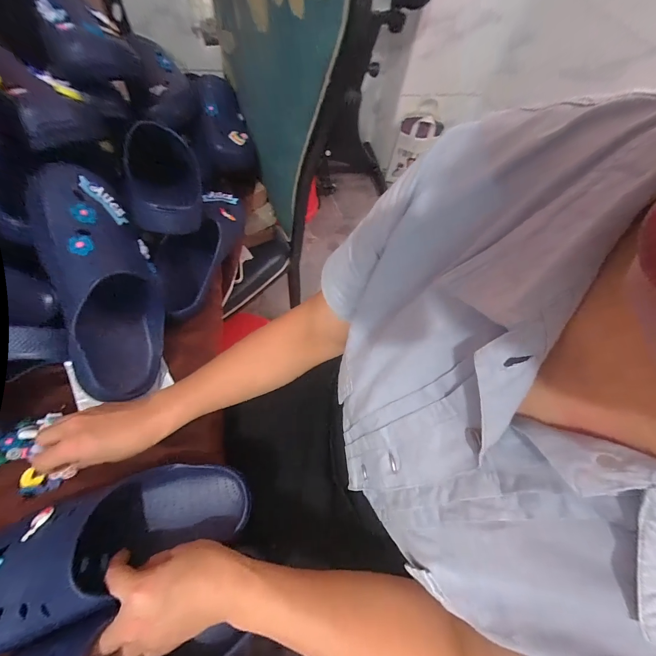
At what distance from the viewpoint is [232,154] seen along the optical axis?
622 millimetres

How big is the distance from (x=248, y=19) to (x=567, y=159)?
23.90 inches

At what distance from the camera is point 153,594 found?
0.876ft

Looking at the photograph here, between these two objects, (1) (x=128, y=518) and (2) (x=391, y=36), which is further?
(2) (x=391, y=36)

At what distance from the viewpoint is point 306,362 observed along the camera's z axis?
421 mm

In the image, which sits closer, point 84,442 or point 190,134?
point 84,442

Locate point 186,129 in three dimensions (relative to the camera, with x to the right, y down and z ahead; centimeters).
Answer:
(-27.2, -38.0, 58.3)

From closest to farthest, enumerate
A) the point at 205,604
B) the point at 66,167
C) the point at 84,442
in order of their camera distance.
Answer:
the point at 205,604
the point at 84,442
the point at 66,167

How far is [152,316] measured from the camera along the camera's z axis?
0.44 meters

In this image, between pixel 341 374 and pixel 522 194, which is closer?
pixel 522 194

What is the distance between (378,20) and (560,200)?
143.1 centimetres

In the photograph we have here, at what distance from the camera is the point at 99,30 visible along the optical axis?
0.45m

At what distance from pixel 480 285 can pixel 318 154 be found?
166.7 cm

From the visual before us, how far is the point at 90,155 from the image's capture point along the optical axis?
41.4 centimetres

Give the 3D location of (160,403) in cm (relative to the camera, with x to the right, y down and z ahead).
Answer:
(-19.9, 8.9, 36.1)

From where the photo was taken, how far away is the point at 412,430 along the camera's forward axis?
0.785 ft

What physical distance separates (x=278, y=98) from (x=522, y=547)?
94.2 centimetres

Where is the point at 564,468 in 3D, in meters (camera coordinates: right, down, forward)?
(0.102, 0.060, 0.131)

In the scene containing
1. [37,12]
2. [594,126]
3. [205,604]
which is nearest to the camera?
[594,126]

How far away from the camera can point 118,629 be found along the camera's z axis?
25.9 cm

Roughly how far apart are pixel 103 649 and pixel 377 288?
0.38m

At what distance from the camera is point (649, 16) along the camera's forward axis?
87.2cm

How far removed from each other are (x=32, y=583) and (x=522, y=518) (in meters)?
0.42
